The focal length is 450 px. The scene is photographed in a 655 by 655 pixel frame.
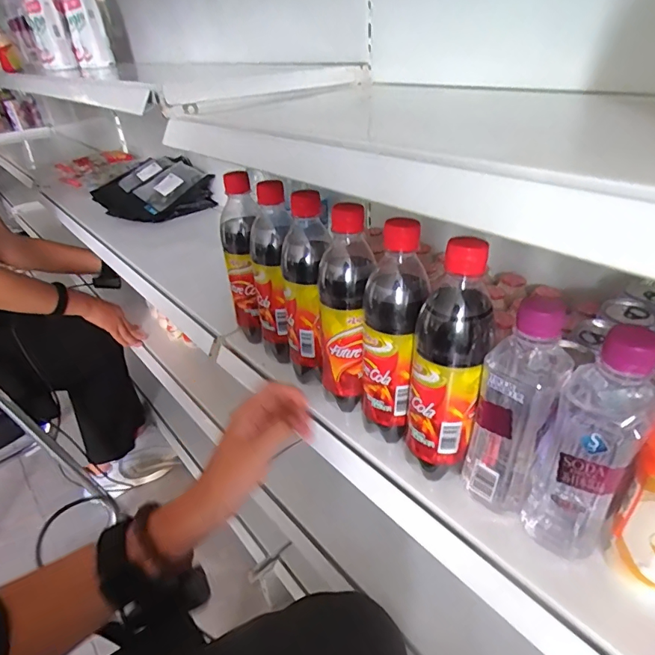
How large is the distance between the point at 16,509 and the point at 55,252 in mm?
845

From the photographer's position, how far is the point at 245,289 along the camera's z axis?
58.7cm

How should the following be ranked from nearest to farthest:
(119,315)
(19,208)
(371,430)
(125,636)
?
(371,430)
(125,636)
(119,315)
(19,208)

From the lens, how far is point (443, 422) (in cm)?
38.5

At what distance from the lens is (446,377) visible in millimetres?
362

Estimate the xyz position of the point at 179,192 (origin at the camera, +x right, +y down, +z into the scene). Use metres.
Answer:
(-0.353, -0.323, 1.074)

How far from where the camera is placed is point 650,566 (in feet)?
1.038

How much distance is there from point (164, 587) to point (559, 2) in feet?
3.128

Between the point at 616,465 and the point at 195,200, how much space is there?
1.046m

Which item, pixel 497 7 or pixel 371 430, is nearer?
pixel 371 430

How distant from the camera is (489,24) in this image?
0.717 m

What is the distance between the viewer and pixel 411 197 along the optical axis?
262 millimetres

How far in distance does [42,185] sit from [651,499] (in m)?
1.750

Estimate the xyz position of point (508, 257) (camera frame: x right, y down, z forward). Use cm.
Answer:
(23.7, -9.1, 58.5)

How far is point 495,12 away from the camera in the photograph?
71.0cm

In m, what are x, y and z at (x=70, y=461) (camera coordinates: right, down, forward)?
(-0.619, 0.323, 1.081)

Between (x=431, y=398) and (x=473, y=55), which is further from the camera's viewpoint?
(x=473, y=55)

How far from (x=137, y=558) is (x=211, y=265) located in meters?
0.988

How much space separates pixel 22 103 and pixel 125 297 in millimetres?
1517

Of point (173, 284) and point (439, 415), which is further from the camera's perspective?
point (173, 284)

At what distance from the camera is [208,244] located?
46.92 inches

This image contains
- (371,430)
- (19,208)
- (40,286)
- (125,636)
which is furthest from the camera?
(19,208)

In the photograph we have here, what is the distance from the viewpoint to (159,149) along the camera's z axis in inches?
63.24
